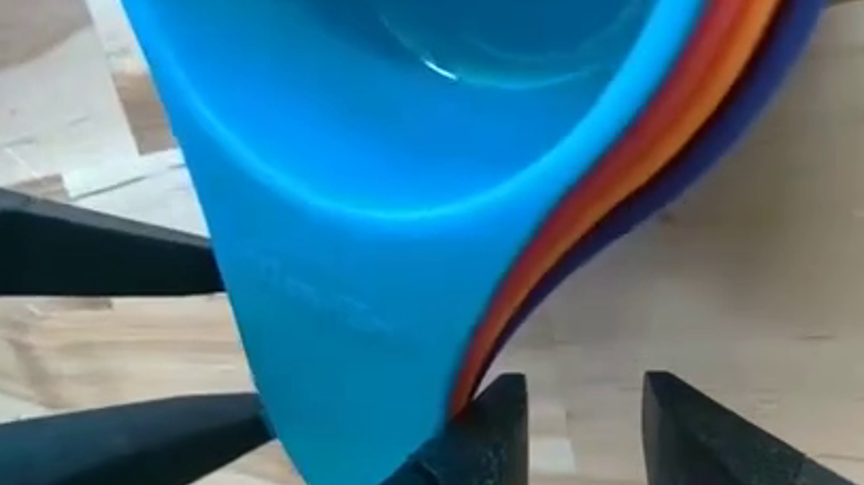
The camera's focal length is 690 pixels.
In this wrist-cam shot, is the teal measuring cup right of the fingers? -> no
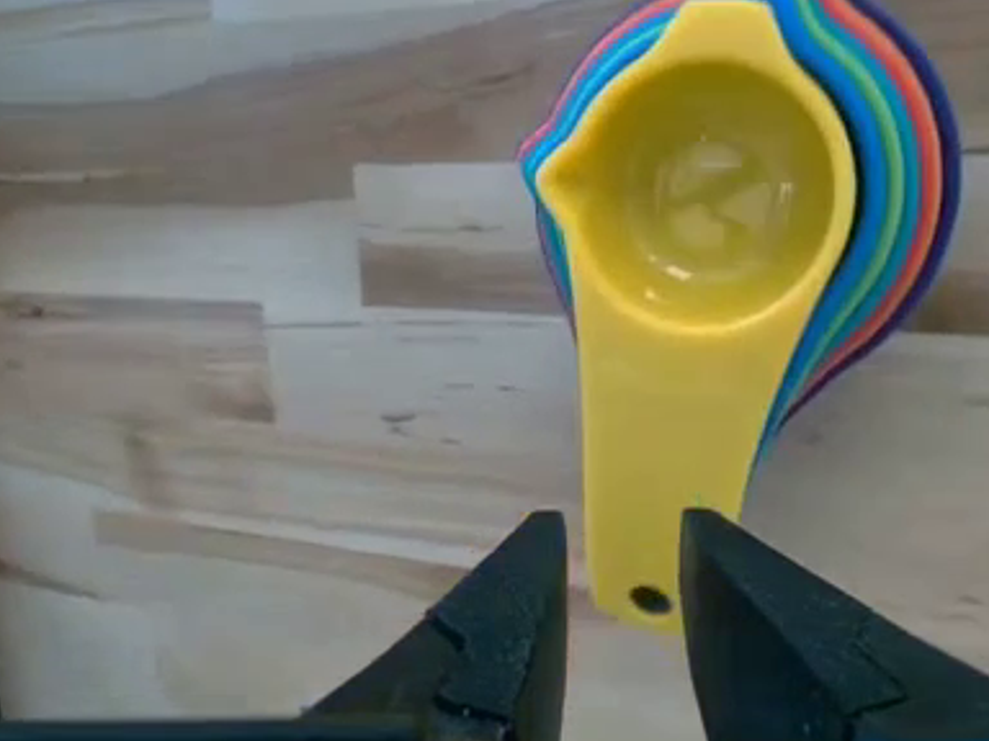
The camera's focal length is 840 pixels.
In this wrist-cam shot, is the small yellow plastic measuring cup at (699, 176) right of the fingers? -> yes
